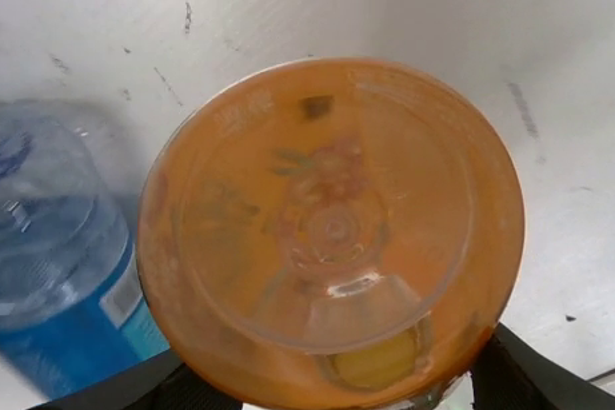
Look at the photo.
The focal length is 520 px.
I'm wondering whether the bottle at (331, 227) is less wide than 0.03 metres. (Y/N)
N
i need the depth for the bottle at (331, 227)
10.3 centimetres
